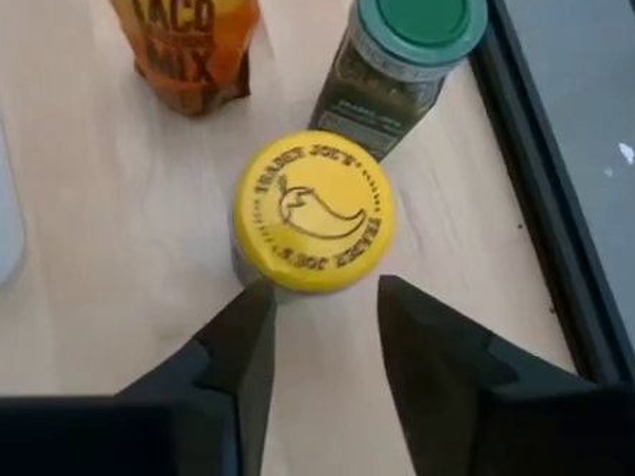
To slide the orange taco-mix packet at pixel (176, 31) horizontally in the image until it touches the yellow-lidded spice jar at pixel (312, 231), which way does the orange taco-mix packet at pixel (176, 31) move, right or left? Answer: right
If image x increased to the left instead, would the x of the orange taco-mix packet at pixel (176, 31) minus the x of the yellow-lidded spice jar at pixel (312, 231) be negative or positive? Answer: positive
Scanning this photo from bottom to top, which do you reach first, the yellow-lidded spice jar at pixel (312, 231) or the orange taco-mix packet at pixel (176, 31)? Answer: the yellow-lidded spice jar
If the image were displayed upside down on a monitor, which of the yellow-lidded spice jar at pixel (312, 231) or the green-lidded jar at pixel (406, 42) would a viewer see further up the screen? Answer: the yellow-lidded spice jar
